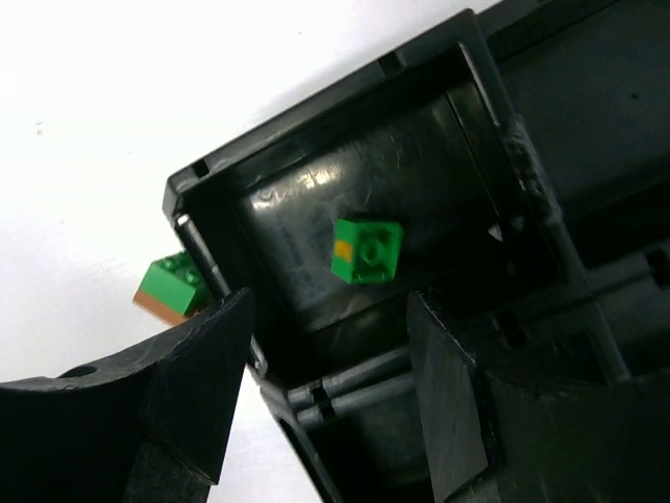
what depth is the green brick at (173, 282) at
Answer: I'd say 0.238m.
Grasp planning: width of the green lego at (366, 246)?
Answer: Looks like 0.036m.
